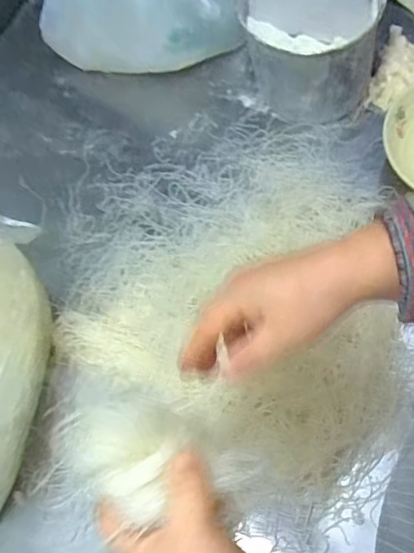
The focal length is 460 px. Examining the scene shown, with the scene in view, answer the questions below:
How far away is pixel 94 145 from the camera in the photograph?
73.9cm

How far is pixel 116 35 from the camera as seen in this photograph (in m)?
0.741

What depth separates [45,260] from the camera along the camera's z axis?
0.666 metres

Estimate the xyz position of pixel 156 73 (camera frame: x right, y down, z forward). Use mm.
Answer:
(-49, -260, 775)

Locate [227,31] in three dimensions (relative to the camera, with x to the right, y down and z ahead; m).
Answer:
(0.046, -0.293, 0.699)

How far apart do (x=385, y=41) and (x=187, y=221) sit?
1.253ft

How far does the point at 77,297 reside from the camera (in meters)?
0.610

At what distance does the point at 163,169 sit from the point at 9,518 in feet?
1.534

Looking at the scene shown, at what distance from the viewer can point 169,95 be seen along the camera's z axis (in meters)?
0.773

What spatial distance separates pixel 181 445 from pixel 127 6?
23.44 inches

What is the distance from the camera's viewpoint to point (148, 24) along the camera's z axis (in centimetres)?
71.2

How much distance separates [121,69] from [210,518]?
0.678 meters

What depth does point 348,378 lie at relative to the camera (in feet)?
1.477

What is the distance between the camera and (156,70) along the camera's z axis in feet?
2.530

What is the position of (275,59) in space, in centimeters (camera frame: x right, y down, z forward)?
(9.4, -23.4, 60.7)

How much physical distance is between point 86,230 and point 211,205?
0.534 ft

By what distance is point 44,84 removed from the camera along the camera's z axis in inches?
31.79
